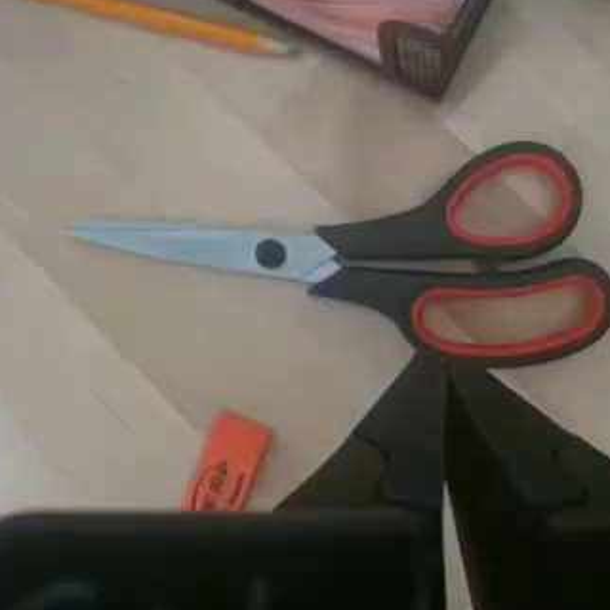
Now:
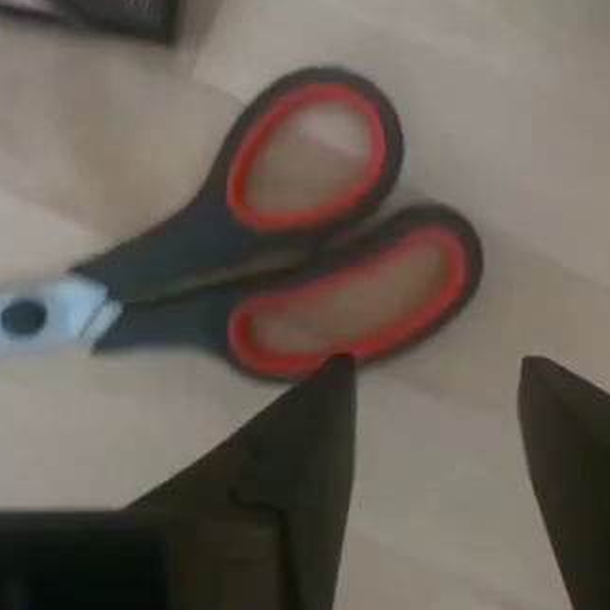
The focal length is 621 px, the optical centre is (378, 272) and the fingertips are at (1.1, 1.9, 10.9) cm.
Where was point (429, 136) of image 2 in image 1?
[597, 214]
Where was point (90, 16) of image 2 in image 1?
[399, 69]
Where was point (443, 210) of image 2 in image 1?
[595, 269]
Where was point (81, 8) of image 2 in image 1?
[398, 63]
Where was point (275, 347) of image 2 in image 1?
[437, 331]
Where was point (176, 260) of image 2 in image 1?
[389, 245]
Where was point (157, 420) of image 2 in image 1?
[334, 357]
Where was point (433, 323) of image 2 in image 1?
[560, 348]
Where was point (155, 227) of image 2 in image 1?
[381, 218]
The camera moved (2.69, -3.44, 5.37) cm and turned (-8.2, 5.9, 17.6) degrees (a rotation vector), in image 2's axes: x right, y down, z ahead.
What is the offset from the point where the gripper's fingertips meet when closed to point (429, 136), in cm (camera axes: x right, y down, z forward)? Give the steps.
Same point in image 1: (597, 214)
Lens distortion: small
With the camera's turn undone = (597, 214) rotated by (8.2, -5.9, -17.6) degrees = (493, 72)
Disparity in x = 493 − 429 = 64 px
Pixels from centre = 493 − 378 = 115 px
Depth = (focal length × move right − pixels from centre × move ahead) ÷ disparity = (621 × 2.69 − 115 × 5.37) ÷ 64 = (1670.49 − 617.55) ÷ 64 = 1052.94 ÷ 64 = 16.5 cm
Right of the camera = (x − centre x) × depth ÷ focal length = (429 − 378) × 16.5 ÷ 621 = 1.4 cm
Down from the camera = (y − centre y) × depth ÷ focal length = (136 − 272) × 16.5 ÷ 621 = -3.6 cm
Offset = (right, down, depth) − fingertips = (1.4, -3.6, 16.5) − (1.1, 1.9, 10.9) = (0.3, -5.5, 5.6) cm
Between the fingers? no
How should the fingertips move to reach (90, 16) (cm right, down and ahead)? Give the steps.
Same point in image 1: (399, 69)
Lens distortion: small
With the camera's turn undone = (399, 69) rotated by (8.2, -5.9, -17.6) degrees = (254, -22)
Disparity in x = 254 − 90 = 164 px
Pixels from centre = 254 − 378 = -124 px
Depth = (focal length × move right − pixels from centre × move ahead) ÷ disparity = (621 × 2.69 − (-124) × 5.37) ÷ 164 = (1670.49 − (-665.88)) ÷ 164 = 2336.37 ÷ 164 = 14.2 cm
Right of the camera = (x − centre x) × depth ÷ focal length = (90 − 378) × 14.2 ÷ 621 = -6.6 cm
Down from the camera = (y − centre y) × depth ÷ focal length = (16 − 272) × 14.2 ÷ 621 = -5.9 cm
Offset = (right, down, depth) − fingertips = (-6.6, -5.9, 14.2) − (1.1, 1.9, 10.9) = (-7.7, -7.8, 3.3) cm
Between the fingers? no
